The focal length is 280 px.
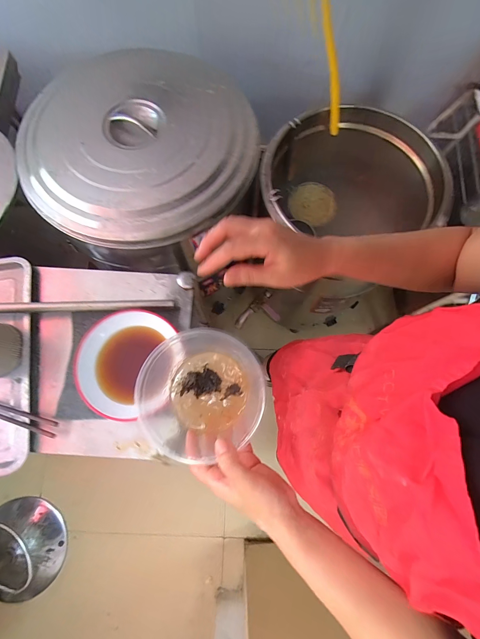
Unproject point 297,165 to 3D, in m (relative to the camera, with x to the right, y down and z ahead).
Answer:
(0.167, -0.448, 0.825)

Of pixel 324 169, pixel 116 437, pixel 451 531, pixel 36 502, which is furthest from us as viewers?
pixel 36 502

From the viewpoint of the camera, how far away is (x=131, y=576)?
1137 millimetres

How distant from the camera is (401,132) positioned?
70.9cm

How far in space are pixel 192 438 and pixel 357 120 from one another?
0.841 m

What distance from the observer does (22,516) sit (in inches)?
45.09

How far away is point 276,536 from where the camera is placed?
28.8 cm

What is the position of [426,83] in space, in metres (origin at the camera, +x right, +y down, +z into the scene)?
(0.606, -0.768, 0.929)

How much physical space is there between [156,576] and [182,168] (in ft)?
4.957

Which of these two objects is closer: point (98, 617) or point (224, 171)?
point (224, 171)

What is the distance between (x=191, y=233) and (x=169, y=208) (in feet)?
0.206

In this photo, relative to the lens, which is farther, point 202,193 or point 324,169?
point 324,169

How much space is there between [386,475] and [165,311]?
1.558 feet

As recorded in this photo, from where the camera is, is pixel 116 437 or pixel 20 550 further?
pixel 20 550

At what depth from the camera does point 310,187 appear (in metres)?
0.897

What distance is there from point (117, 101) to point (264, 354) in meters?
1.061

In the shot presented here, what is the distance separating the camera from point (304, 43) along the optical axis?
0.781 m

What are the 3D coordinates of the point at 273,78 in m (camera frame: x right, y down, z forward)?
(0.113, -0.806, 0.952)

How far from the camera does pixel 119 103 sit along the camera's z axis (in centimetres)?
62.9

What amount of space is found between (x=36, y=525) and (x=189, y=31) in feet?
6.090

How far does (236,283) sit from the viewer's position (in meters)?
0.307

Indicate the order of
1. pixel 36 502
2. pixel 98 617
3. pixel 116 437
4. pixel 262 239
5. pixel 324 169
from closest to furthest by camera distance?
pixel 262 239 < pixel 116 437 < pixel 324 169 < pixel 98 617 < pixel 36 502

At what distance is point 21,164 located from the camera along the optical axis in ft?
2.010
